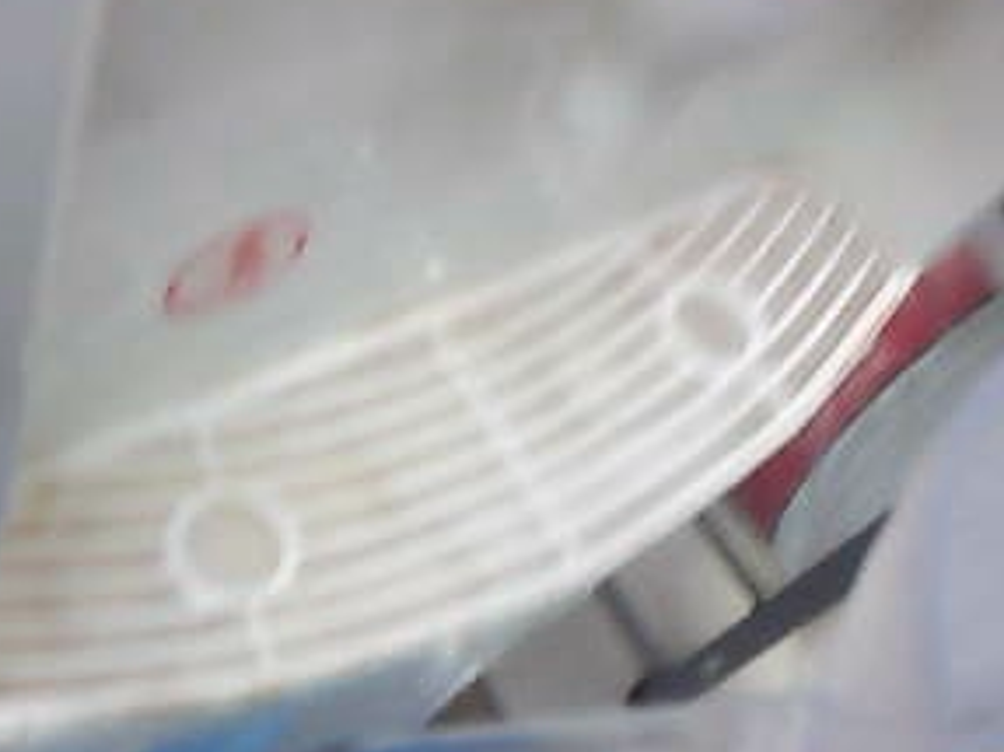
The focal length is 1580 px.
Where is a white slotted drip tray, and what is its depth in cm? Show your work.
Position in the image: (435, 477)
Endpoints: (361, 338), (477, 630)
Apparent span = √((477 - 361)² + (630 - 338)²) = 314 px
Physical span ≈ 6.3 cm
Distance = focal length × physical span / apparent span = 1580 × 6.3 / 314 = 31.7 cm
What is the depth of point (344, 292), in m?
0.299
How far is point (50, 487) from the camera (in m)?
0.285
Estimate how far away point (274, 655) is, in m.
0.288
